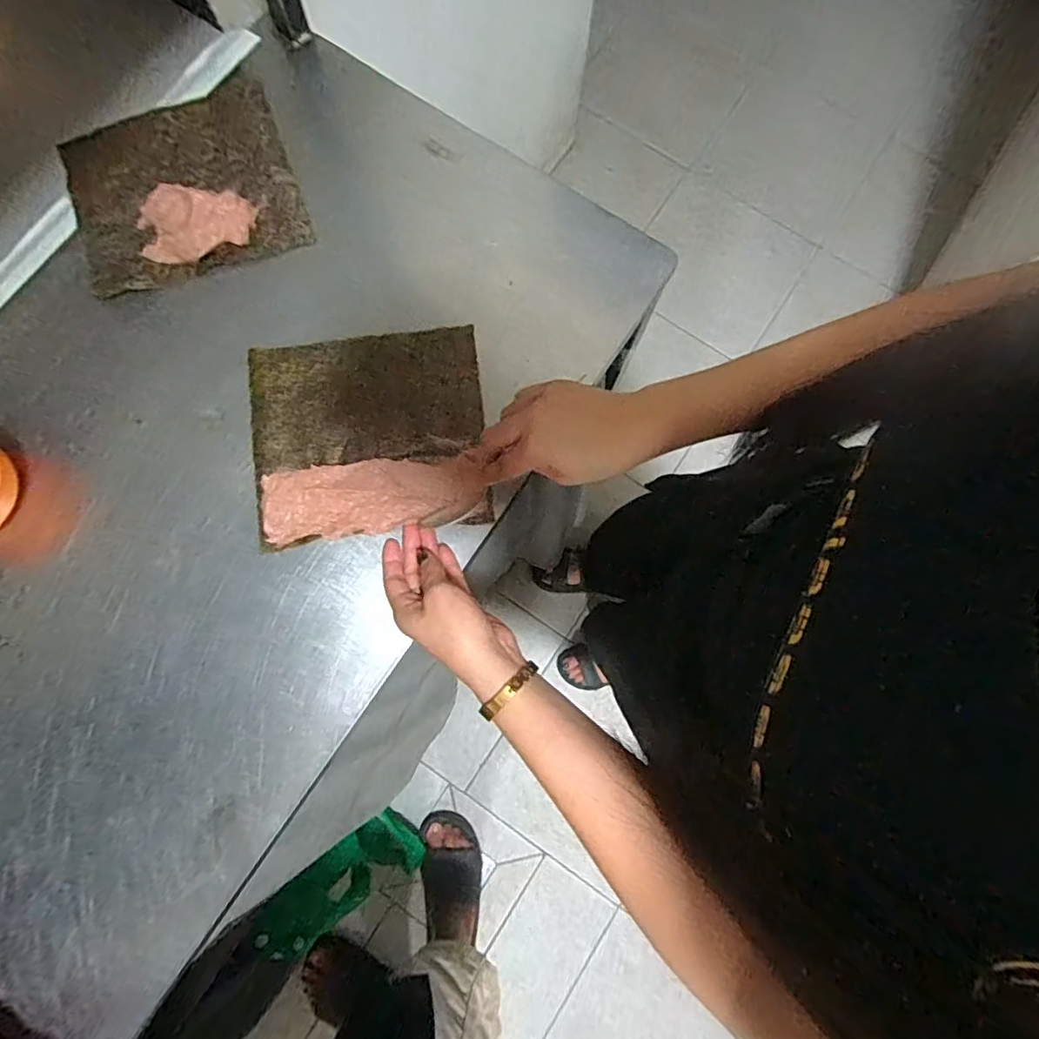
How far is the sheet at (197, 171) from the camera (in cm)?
51.9
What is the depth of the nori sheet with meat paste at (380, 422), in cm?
48.9
